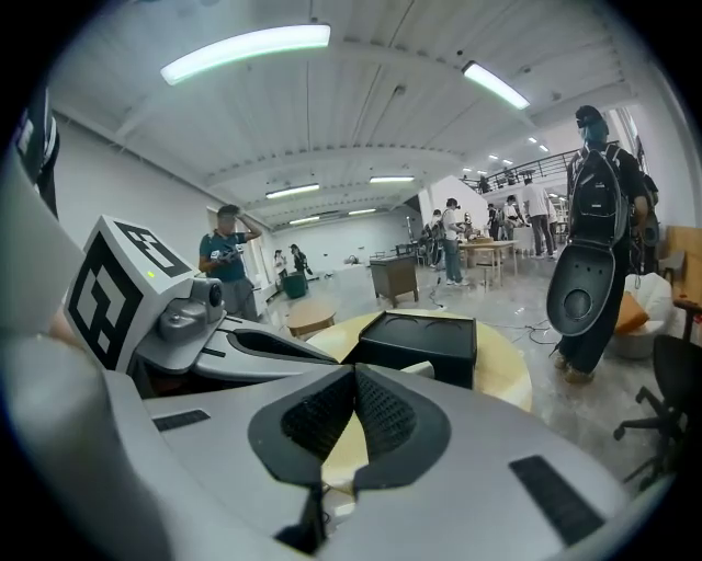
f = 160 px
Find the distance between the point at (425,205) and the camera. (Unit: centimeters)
Approximately 508.1 centimeters.

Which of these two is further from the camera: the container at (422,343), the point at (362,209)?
It would be the point at (362,209).

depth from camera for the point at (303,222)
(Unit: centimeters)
Estimated at 529.2 centimeters.

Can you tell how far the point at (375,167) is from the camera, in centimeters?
About 356.6 centimeters.

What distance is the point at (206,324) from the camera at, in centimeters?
That's 9.8 centimeters.

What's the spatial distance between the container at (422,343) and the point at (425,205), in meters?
The distance is about 5.903 meters.

